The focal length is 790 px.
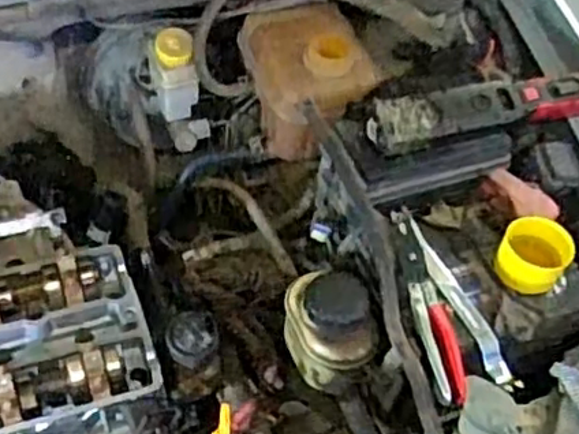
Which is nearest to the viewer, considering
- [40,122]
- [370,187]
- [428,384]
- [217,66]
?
[428,384]

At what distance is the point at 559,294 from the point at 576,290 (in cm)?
1.9

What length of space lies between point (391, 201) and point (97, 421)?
1.369 feet

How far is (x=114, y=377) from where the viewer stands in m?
0.814

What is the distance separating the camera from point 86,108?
1165mm

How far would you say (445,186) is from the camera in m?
0.964

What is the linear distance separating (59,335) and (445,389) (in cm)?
41.3

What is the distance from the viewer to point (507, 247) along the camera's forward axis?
0.877 m

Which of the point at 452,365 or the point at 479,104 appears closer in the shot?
the point at 452,365

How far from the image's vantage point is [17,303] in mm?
829

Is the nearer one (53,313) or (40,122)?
(53,313)

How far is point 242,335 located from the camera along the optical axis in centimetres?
99.7

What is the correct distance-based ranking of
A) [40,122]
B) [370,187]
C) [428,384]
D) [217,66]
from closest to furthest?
[428,384] < [370,187] < [217,66] < [40,122]

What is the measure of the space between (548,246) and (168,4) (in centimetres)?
53.5

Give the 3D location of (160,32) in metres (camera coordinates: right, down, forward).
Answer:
(-0.165, -0.236, 1.006)

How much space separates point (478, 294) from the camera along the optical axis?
2.850 feet

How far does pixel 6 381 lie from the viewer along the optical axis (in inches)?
29.96

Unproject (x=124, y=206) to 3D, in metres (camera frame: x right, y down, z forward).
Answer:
(-0.210, -0.013, 0.993)

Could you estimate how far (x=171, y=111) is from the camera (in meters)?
1.044

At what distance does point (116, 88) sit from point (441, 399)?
620 mm

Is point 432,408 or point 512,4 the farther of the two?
point 512,4

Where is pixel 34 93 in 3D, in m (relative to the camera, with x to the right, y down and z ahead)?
(-0.363, -0.177, 1.103)

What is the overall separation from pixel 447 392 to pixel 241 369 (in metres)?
0.307
